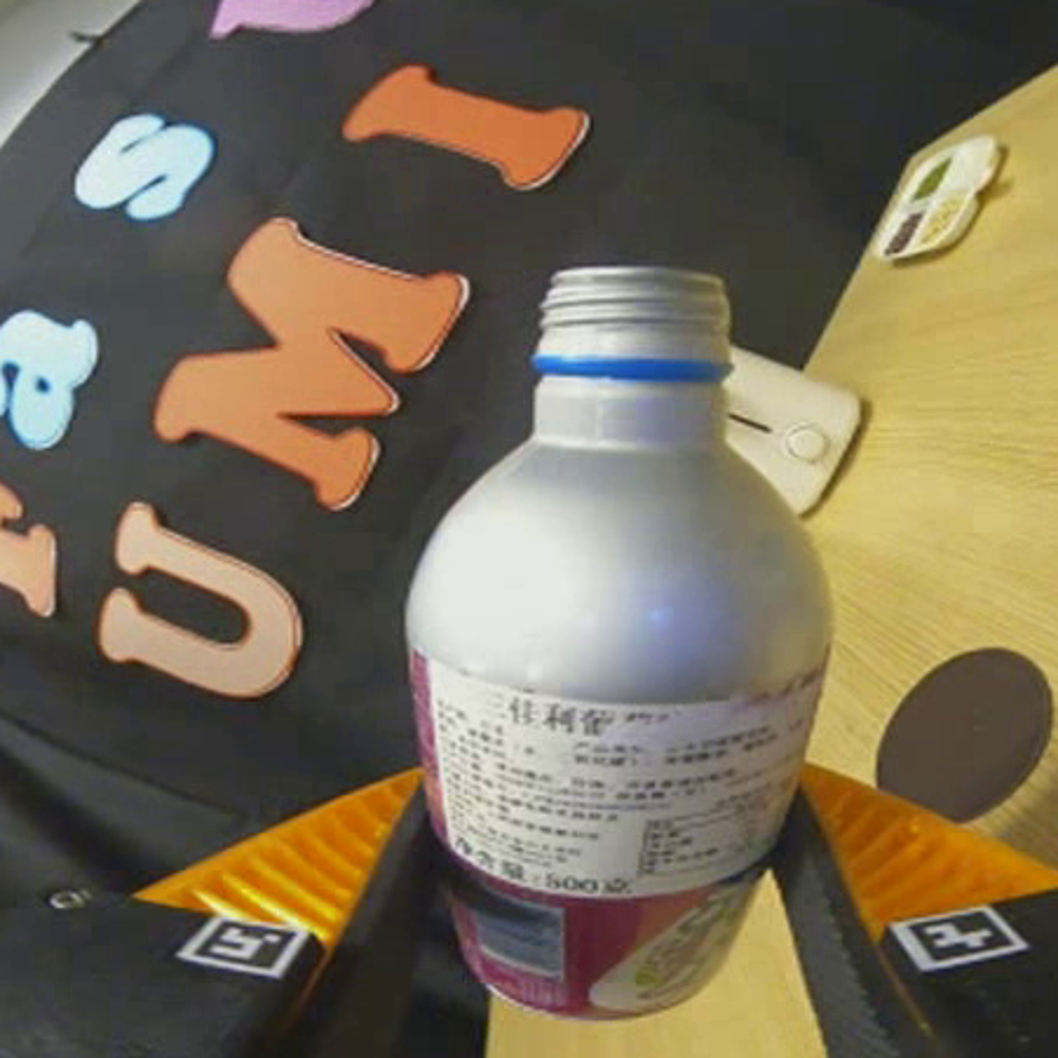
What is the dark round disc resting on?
The dark round disc is resting on a light wooden surface.
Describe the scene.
A gripper with black and orange fingers holds an open silver bottle with a blue ring and a printed label. Behind it are a black surface with colorful letters and a light wooden surface. A dark round disc, a white object with a round button, and a small tray-like item with colored sections are also in view.
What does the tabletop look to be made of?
Light-colored wood
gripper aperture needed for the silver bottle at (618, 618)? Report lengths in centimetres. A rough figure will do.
6
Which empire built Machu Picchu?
The Inca Empire
